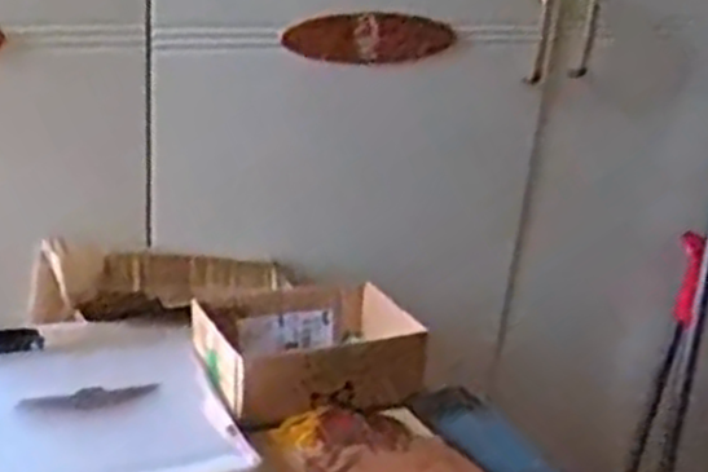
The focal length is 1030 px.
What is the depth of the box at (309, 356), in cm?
98.0
